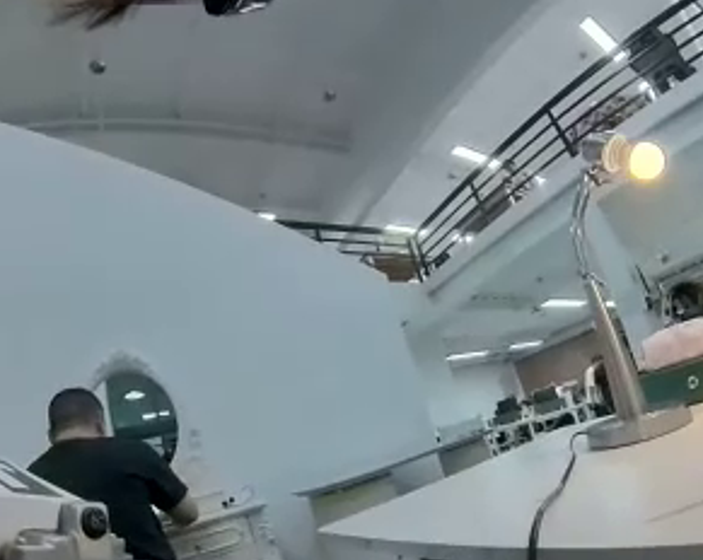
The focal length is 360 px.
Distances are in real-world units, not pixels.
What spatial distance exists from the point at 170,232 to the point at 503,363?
6558 millimetres

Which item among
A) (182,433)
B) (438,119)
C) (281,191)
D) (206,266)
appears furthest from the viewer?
(281,191)

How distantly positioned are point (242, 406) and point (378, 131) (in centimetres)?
512.6

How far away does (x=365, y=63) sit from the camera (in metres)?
5.100

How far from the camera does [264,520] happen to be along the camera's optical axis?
123.8 cm

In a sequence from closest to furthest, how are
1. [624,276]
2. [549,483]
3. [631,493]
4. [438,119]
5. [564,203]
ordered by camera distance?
1. [631,493]
2. [549,483]
3. [624,276]
4. [564,203]
5. [438,119]

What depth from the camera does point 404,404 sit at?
2.260 meters

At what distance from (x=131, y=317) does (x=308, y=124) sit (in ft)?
16.029

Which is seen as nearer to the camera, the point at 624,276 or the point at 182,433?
the point at 182,433

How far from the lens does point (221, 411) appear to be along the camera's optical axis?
1799 millimetres

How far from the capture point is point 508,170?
4362mm

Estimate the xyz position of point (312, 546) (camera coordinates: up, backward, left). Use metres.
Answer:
(-1.332, -1.581, 0.268)

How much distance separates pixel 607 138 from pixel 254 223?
224.3 centimetres

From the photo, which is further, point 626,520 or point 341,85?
point 341,85

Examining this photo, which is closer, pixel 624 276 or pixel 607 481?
pixel 607 481

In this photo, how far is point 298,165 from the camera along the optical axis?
672.3cm

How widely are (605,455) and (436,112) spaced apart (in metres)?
5.378

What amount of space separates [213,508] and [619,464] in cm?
162.3

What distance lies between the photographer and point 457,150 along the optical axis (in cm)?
643.3

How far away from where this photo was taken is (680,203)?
10.090ft

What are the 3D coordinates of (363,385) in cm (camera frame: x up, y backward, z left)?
(-63.4, -221.1, -6.0)

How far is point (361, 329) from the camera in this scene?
2413mm

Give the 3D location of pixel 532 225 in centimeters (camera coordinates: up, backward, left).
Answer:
(61.9, -345.2, -174.0)
